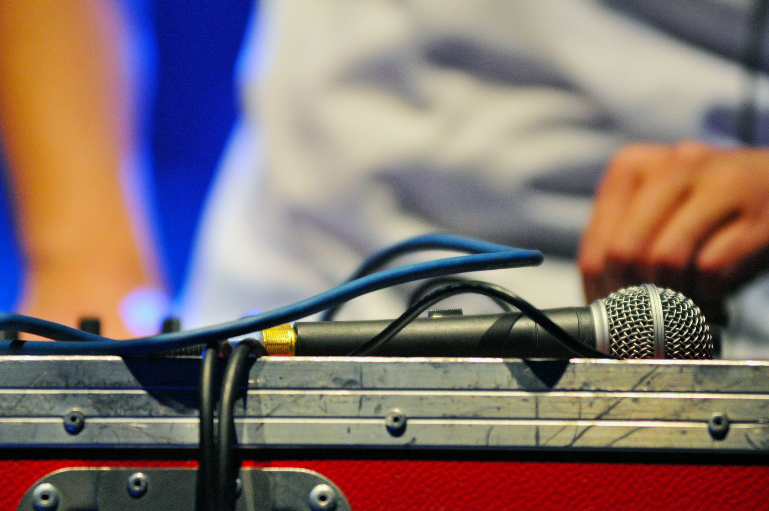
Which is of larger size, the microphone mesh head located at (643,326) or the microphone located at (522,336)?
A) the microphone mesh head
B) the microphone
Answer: B)
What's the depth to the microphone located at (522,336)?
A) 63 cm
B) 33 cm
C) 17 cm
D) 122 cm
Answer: B)
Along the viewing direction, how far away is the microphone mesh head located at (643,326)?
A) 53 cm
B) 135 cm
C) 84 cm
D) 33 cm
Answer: D)
